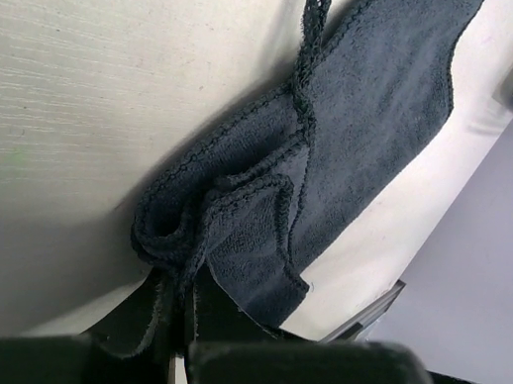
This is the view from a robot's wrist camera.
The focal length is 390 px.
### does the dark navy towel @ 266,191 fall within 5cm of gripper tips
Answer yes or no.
Yes

